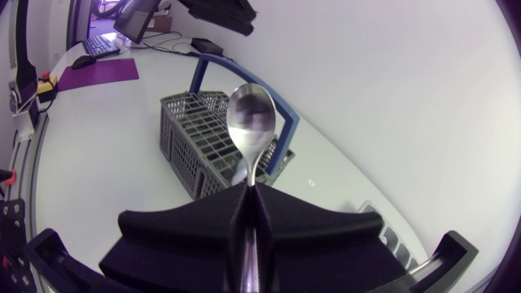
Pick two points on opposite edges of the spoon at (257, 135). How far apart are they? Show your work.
True size ≈ 2.5 cm
Edge pixels: (229, 135), (273, 135)
Size in pixels = 273 - 229 = 44 px
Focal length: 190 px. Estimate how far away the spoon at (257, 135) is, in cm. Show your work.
Depth = focal length · true size / size in pixels = 190 · 2.5 / 44 = 10.8 cm
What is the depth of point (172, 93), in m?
0.55
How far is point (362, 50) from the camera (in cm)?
50.1
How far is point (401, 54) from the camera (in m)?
0.40
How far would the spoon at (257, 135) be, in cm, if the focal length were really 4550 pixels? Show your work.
Depth = focal length · true size / size in pixels = 4550 · 2.5 / 44 = 258.5 cm
